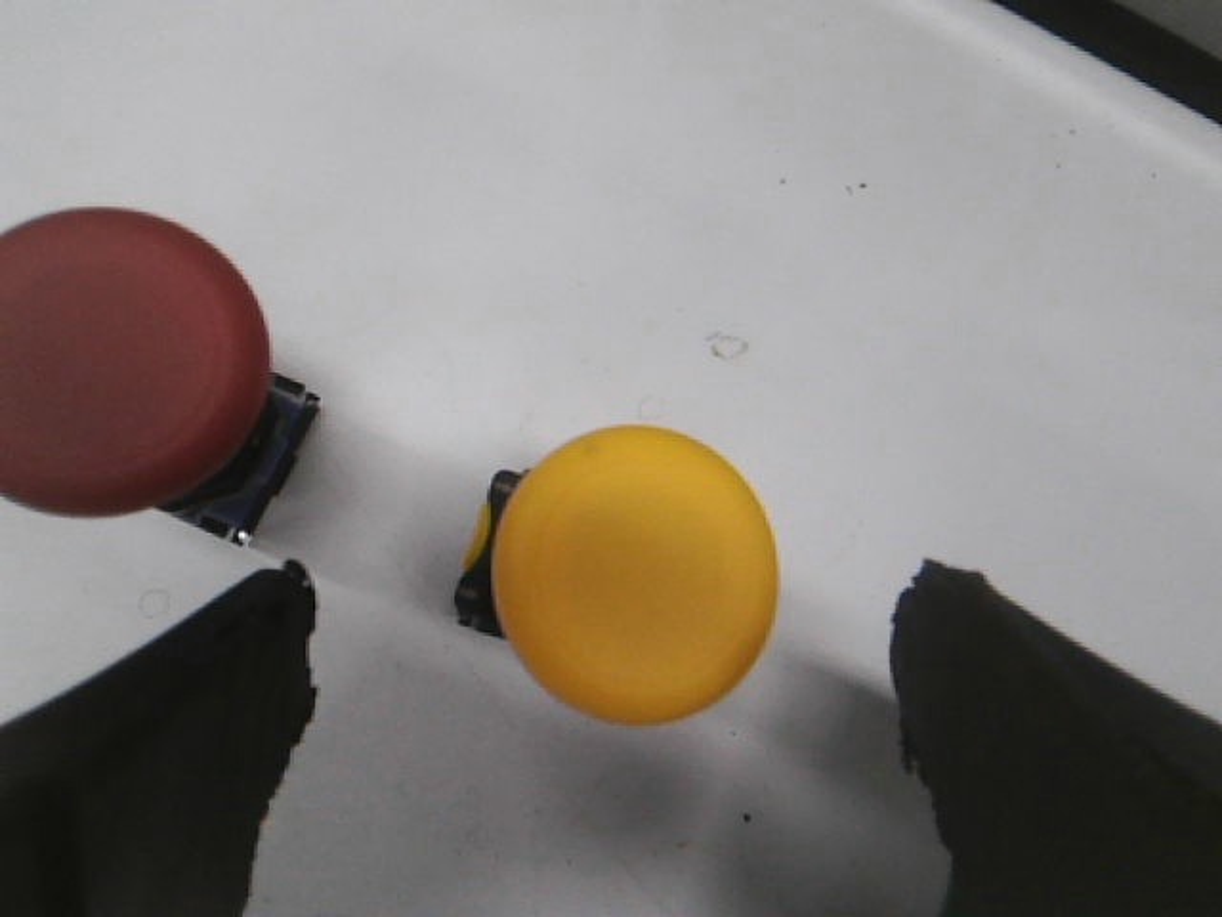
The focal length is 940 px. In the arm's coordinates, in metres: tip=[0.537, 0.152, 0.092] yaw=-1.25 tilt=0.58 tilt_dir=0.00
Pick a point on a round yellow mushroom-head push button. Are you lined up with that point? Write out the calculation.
Round yellow mushroom-head push button: at (634, 575)
Going straight down, the gripper lands at: (602, 684)
Error right in the picture ≈ 0.003 m
Error up in the picture ≈ 0.014 m
Picture right, in the arm's axes = (cos(yaw), sin(yaw)) = (cos(-1.25), sin(-1.25)) = (0.315, -0.949)
Picture up, in the arm's axes = (-sin(yaw), cos(yaw)) = (0.949, 0.315)
Move = error right * picture right + error up * picture up = 0.003 * (0.315, -0.949) + 0.014 * (0.949, 0.315) = (0.014, 0.002) m
New position = tip + move = (0.537, 0.152) + (0.014, 0.002) = (0.551, 0.154) m
Distance to move = sqrt(0.014^2 + 0.002^2) = 0.014 m
Lined up (within 0.02 m)? 0.014 < 0.02, so yes
